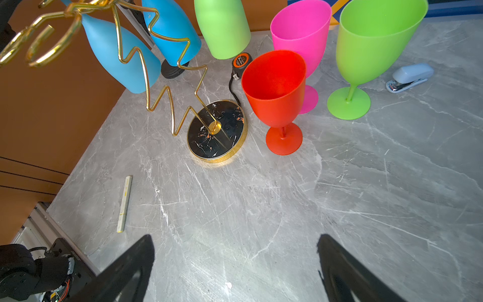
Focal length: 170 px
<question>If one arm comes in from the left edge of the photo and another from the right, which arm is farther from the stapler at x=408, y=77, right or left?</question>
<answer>left</answer>
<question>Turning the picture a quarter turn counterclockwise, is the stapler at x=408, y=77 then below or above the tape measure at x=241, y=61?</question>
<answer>above</answer>
